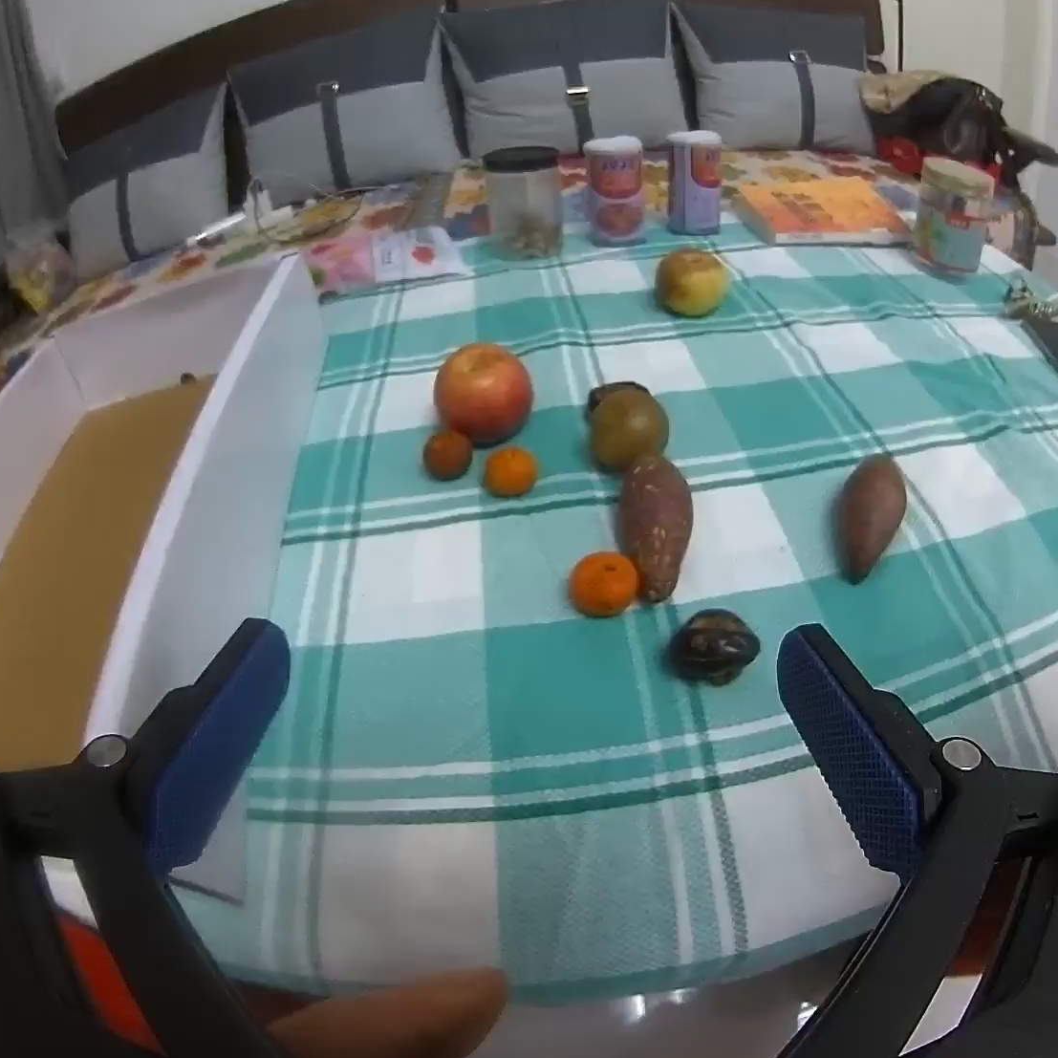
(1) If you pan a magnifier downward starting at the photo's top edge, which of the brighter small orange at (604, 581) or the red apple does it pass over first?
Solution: the red apple
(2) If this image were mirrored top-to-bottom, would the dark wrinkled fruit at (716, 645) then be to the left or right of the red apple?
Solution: right
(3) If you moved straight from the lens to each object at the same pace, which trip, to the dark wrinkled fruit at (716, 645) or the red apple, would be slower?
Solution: the red apple
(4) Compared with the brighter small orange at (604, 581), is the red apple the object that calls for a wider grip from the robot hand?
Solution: yes
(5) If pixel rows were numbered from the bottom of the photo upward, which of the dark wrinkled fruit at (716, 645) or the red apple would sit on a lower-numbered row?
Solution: the dark wrinkled fruit
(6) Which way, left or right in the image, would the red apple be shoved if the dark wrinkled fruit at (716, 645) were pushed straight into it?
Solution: left
